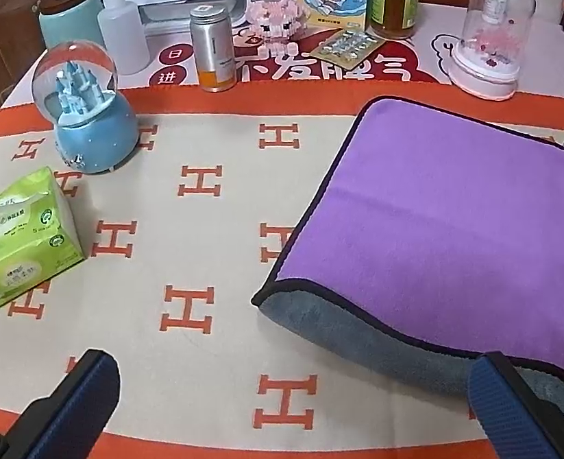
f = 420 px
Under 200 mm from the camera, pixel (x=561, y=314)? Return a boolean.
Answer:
false
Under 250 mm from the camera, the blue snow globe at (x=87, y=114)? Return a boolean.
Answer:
false
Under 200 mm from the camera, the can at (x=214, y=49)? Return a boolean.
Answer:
false
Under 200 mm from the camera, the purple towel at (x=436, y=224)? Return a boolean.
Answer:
false
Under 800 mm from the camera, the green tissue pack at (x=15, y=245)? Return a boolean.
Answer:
true
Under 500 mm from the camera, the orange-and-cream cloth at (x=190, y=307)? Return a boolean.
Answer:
true
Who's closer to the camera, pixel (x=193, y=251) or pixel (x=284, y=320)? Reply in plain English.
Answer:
pixel (x=284, y=320)
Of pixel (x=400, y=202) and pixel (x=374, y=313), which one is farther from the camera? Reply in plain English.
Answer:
Pixel (x=400, y=202) is more distant.
